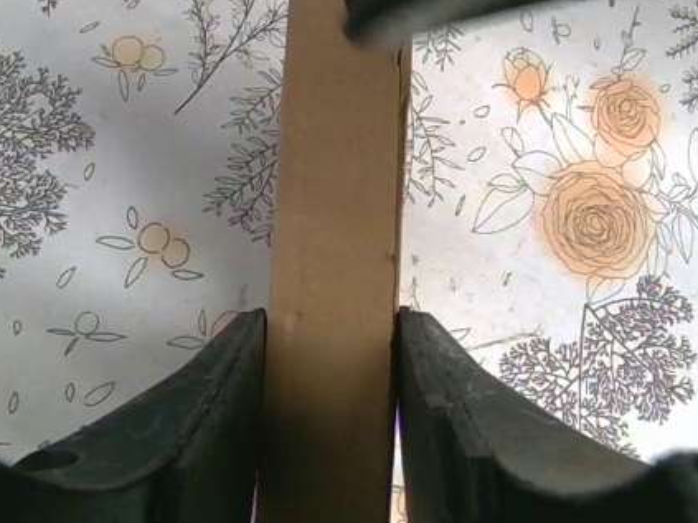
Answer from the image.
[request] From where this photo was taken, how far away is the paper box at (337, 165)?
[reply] About 0.133 meters.
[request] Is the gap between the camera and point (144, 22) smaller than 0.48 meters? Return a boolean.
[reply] true
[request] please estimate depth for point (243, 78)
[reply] The depth is 0.228 meters.
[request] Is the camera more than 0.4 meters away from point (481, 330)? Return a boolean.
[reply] false
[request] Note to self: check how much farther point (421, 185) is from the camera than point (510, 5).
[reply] I'd say 0.160 meters.
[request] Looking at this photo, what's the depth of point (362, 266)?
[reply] Maybe 0.129 meters.
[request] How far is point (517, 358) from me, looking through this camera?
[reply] 0.231 meters or so.
